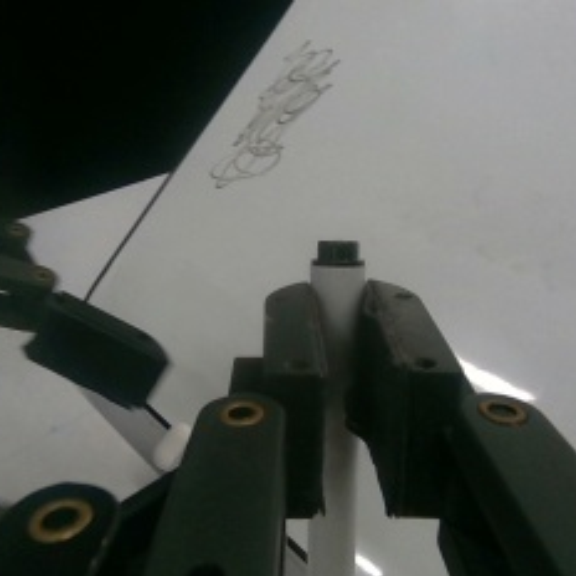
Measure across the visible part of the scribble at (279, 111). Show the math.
Actual size ≈ 10.0 cm
Endpoints: (227, 185), (324, 50)
Apparent size = sqrt((324 - 227)^2 + (185 - 50)^2) = 166 px
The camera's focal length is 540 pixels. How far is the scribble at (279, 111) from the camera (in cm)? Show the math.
Distance = focal length * actual size / apparent size = 540 * 10.0 / 166 = 32.5 cm
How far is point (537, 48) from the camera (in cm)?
25.7
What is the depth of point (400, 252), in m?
0.244
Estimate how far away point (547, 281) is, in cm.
21.1
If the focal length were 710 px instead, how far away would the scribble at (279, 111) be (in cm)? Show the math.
Distance = focal length * actual size / apparent size = 710 * 10.0 / 166 = 42.8 cm
